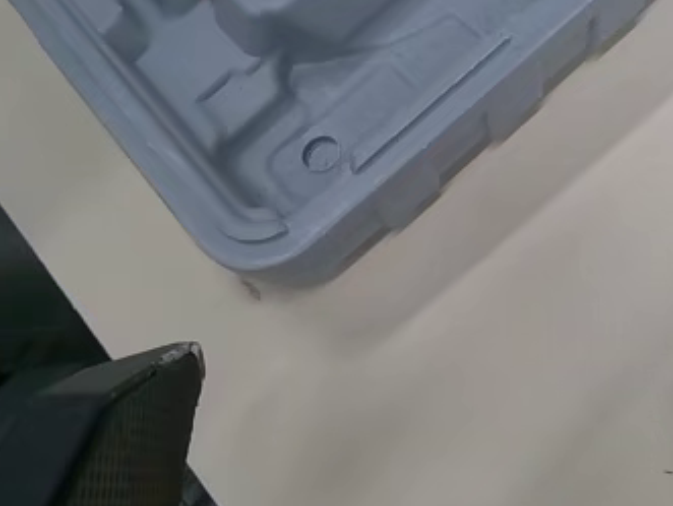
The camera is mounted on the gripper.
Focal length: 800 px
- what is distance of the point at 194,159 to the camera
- Roughly 15.2 cm.
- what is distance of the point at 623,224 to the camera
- Roughly 13.8 cm.
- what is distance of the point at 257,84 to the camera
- Roughly 16.1 cm.
